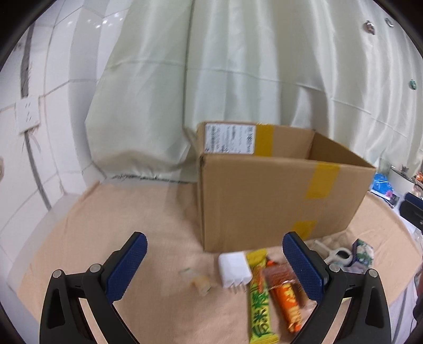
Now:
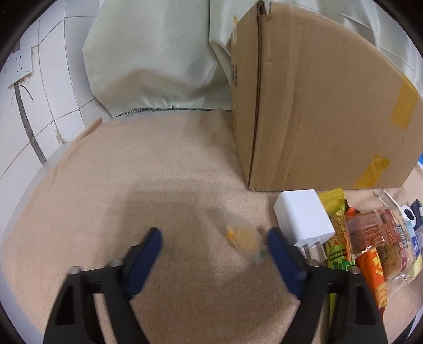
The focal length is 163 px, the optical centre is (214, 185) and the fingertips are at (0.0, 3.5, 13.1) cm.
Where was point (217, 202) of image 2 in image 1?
[183, 261]
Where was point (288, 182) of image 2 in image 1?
[228, 247]
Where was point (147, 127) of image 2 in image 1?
[137, 197]
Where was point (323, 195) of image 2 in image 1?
[253, 253]
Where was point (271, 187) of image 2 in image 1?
[217, 251]
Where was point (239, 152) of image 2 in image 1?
[200, 226]
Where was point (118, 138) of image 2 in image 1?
[116, 205]
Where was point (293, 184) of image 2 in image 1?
[233, 248]
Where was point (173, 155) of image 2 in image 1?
[157, 226]
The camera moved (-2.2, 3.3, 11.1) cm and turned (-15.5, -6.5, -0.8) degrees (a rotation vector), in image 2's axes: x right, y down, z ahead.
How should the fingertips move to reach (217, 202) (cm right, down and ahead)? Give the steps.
Match in image 1: (183, 261)
Lens distortion: too large to triangulate
Depth ≈ 14.7 cm
Right of the camera = (x - centre x) · depth / focal length = (217 - 214) · 14.7 / 163 = 0.3 cm
Down from the camera = (y - centre y) · depth / focal length = (202 - 185) · 14.7 / 163 = 1.5 cm
From the fingertips = (right, down, depth) - fingertips = (0.3, 1.5, 14.7) - (0.0, 3.5, 13.1) = (0.3, -2.0, 1.6) cm
Between the fingers? no
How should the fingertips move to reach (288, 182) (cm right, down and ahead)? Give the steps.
Match in image 1: (228, 247)
Lens distortion: too large to triangulate
Depth ≈ 14.4 cm
Right of the camera ≈ 7.1 cm
Down from the camera ≈ -0.2 cm
From the fingertips = (right, down, depth) - fingertips = (7.1, -0.2, 14.4) - (0.0, 3.5, 13.1) = (7.1, -3.7, 1.3) cm
Between the fingers? no
